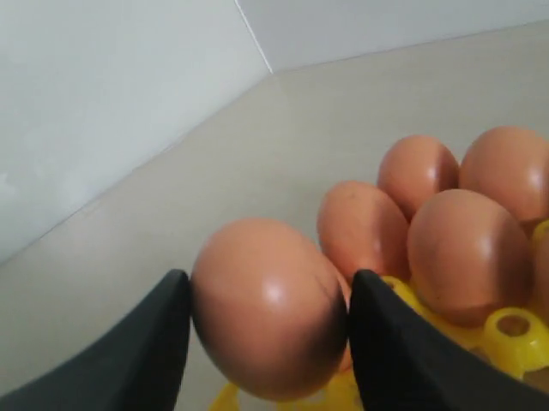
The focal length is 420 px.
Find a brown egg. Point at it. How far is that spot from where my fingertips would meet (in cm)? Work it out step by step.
Where the fingertips would meet: pixel (271, 299), depth ≈ 12.0 cm
Brown egg: pixel (269, 312), depth ≈ 9.4 cm
Forward = object depth − fingertip depth = 9.4 − 12.0 = -2.6 cm
Right of the fingertips ≈ 0.0 cm
Down from the fingertips ≈ -0.4 cm
Total distance = √(forward² + right² + down²) = √((-2.6)² + 0.0² + (-0.4)²) = 2.6 cm
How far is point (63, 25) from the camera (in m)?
0.62
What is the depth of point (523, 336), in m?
0.13
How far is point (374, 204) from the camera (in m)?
0.19
